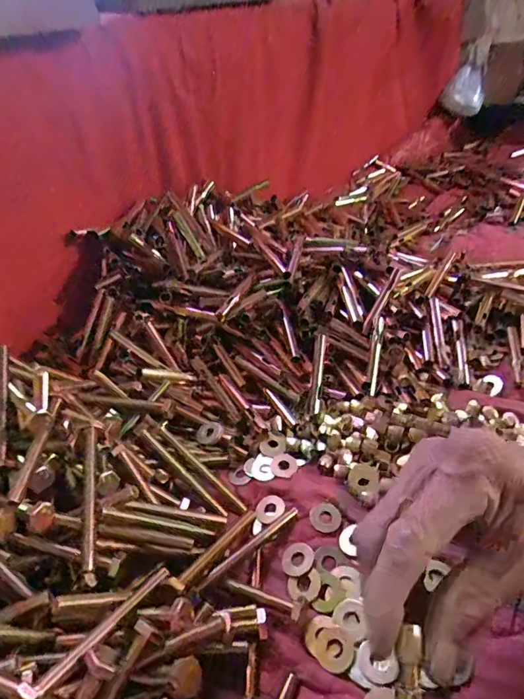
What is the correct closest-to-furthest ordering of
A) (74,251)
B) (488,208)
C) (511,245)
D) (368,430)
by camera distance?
1. (368,430)
2. (74,251)
3. (511,245)
4. (488,208)

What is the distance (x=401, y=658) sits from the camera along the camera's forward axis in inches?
7.12

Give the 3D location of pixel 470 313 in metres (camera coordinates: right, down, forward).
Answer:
(0.228, -0.039, 0.497)

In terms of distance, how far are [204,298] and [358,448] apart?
0.22m

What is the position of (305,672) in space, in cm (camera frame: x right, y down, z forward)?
(2.6, 19.7, 27.8)

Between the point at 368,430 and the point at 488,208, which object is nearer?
the point at 368,430

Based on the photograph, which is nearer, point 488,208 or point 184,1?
point 184,1

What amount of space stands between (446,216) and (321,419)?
1.717ft

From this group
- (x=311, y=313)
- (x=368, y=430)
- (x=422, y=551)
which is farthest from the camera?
(x=311, y=313)

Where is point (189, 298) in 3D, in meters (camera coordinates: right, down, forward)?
(-0.076, -0.053, 0.478)

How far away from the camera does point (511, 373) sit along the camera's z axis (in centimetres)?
44.7

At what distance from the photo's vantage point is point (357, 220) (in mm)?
740

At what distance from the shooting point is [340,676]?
10.73 inches

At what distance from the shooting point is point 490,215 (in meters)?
0.72

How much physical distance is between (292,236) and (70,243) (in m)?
0.26

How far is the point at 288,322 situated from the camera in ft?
1.56

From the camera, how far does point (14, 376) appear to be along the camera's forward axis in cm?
38.1

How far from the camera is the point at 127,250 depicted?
50.7cm

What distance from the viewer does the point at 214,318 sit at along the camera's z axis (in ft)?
1.54

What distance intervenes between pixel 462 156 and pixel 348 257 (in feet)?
2.00

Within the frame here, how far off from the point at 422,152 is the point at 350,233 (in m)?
0.46

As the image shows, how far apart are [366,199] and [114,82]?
0.49m

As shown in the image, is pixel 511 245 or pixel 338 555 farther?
pixel 511 245
